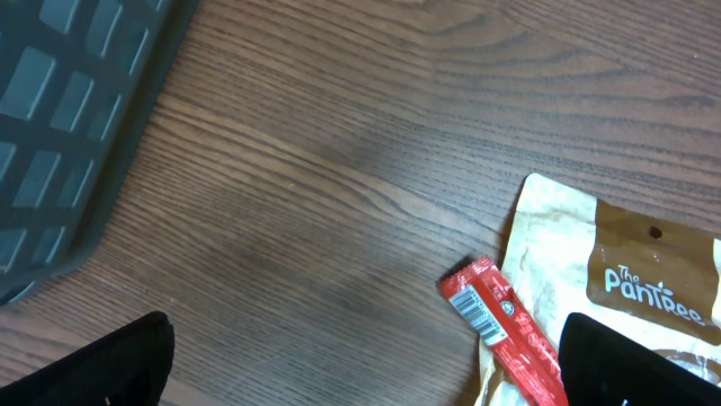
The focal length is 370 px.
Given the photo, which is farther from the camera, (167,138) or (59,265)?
(167,138)

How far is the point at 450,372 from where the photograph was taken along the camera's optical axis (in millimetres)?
216

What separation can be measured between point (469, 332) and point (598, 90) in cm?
16.8

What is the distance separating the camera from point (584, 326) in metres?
0.086

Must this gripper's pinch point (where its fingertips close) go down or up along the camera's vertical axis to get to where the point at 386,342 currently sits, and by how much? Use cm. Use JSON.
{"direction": "down", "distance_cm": 4.9}

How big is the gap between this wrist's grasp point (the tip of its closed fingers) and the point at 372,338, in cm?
13.2

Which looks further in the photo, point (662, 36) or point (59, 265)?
point (662, 36)

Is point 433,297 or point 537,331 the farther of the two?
point 433,297

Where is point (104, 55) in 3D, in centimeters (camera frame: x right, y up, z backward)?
(-11.4, 6.6, -16.0)

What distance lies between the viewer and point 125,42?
0.557ft

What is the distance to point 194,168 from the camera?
228 millimetres

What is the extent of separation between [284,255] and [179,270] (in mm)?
66

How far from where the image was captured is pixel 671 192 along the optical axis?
0.719 ft

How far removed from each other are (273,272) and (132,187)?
104 mm

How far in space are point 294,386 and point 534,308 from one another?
14.6cm

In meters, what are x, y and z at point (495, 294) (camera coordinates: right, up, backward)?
(0.074, -0.050, -0.204)

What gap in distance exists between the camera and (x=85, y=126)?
0.544ft

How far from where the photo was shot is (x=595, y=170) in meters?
0.221

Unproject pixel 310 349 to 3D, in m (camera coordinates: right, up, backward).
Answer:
(-0.031, -0.087, -0.220)

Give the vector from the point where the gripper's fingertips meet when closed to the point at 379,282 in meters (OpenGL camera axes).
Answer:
(0.011, -0.013, -0.125)

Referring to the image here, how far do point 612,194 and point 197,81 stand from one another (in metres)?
0.266

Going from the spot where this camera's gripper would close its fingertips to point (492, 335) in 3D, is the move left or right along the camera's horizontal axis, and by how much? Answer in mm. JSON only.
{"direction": "right", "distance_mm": 73}

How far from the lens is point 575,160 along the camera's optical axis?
222 mm

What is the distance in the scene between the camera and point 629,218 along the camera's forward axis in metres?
0.215

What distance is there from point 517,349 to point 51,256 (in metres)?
0.246
